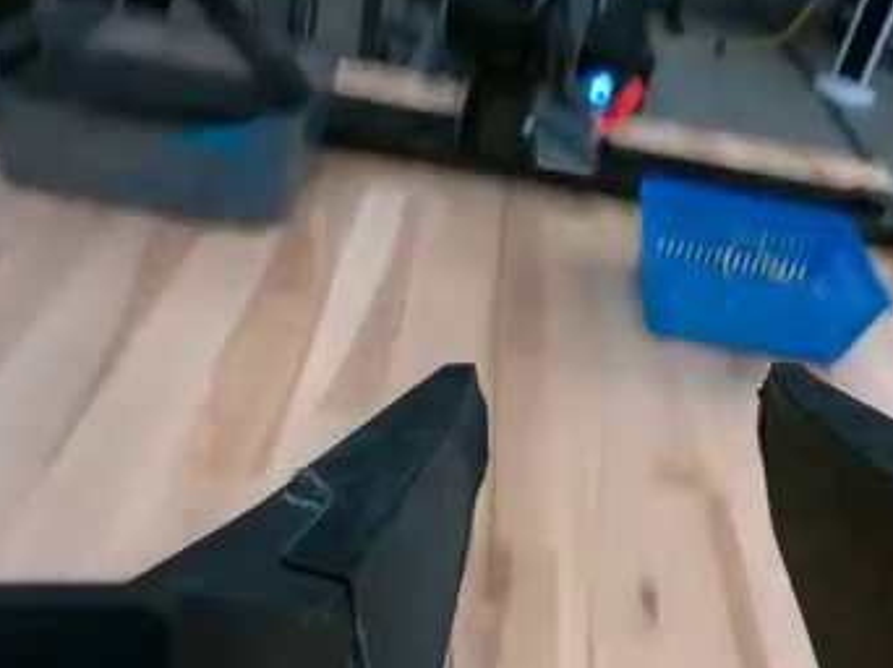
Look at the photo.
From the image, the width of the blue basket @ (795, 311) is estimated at fifteen centimetres.
